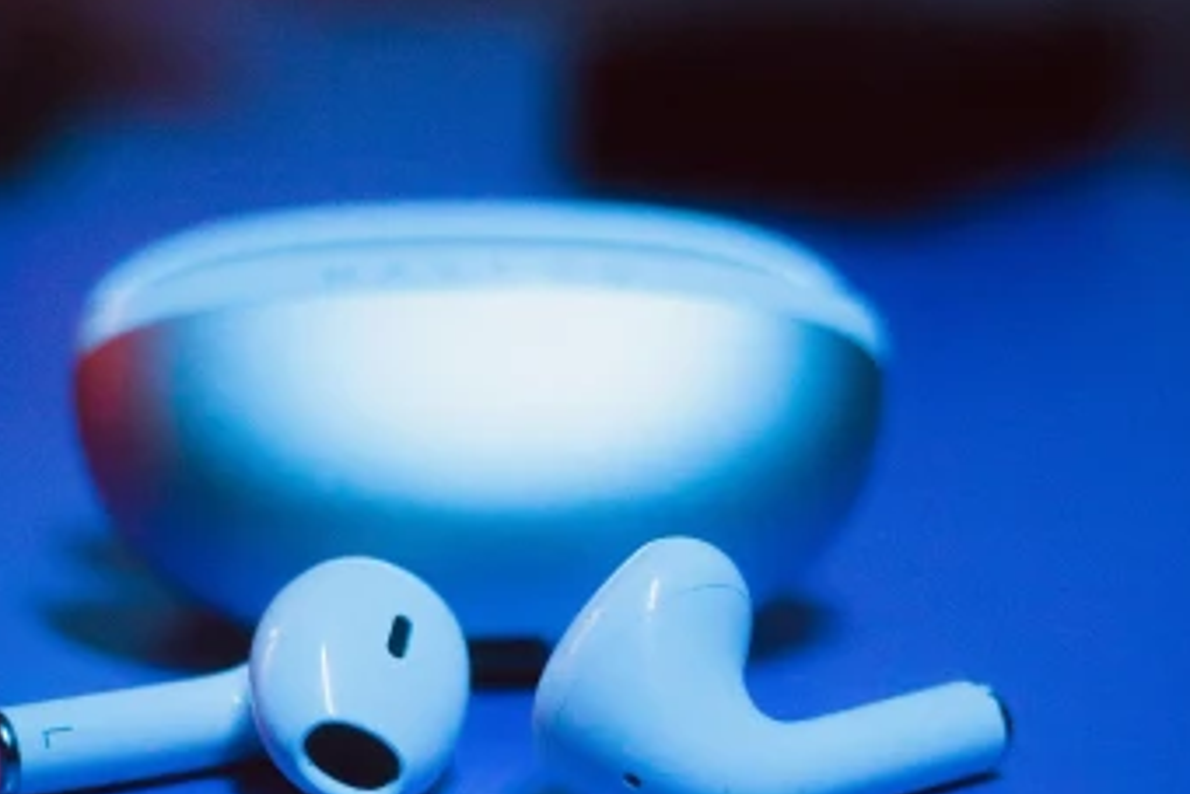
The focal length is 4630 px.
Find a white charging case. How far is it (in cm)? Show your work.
Location: (474, 397)
Edge pixels: (75, 403), (880, 397)
Apparent size = sqrt((880 - 75)^2 + (403 - 397)^2) = 805 px
Real size: about 5.9 cm
Depth = focal length * real size / apparent size = 4630 * 5.9 / 805 = 33.9 cm
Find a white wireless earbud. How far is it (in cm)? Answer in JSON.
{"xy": [288, 701], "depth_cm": 31.4}
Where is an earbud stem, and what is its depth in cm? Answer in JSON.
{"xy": [110, 736], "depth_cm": 32.0}
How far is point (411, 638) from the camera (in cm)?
31.8
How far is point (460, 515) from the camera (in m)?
0.331
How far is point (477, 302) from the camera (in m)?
0.338
